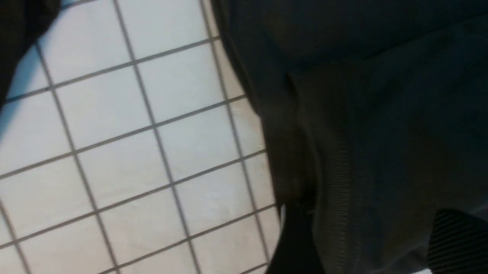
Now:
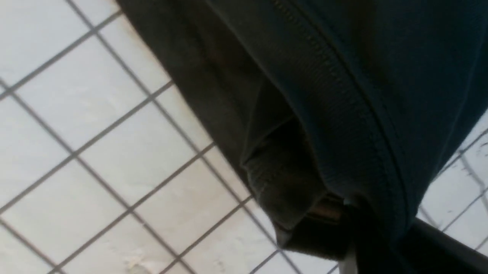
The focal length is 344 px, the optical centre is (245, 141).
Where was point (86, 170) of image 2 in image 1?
[187, 254]
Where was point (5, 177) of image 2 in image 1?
[134, 244]
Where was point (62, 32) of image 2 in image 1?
[210, 159]
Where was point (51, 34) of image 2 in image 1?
[203, 158]
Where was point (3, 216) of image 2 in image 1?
[120, 272]
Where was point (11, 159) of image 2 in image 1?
[144, 233]
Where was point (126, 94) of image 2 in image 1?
[233, 208]
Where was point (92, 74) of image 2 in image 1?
[217, 190]
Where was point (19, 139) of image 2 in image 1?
[155, 221]
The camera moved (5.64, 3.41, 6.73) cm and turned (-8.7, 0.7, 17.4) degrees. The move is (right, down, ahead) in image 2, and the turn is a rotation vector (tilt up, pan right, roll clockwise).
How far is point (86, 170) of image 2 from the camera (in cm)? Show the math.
In image 1: (187, 254)
Lens distortion: small
Corrected for the turn = (187, 254) rotated by (8.7, -0.7, -17.4) degrees = (213, 211)
Shift in x = 213 - 86 = 127 px
Pixels from centre = 213 - 245 = -32 px
Depth = (focal length × move right - pixels from centre × move ahead) / shift = (344 × 5.64 - (-32) × 6.73) / 127 = (1940.16 - (-215.36)) / 127 = 2155.52 / 127 = 17.0 cm
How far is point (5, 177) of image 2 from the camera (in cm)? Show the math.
In image 1: (134, 244)
Lens distortion: small
Corrected for the turn = (134, 244) rotated by (8.7, -0.7, -17.4) degrees = (161, 218)
Shift in x = 161 - 5 = 156 px
Pixels from centre = 161 - 245 = -84 px
Depth = (focal length × move right - pixels from centre × move ahead) / shift = (344 × 5.64 - (-84) × 6.73) / 156 = (1940.16 - (-565.32)) / 156 = 2505.48 / 156 = 16.1 cm
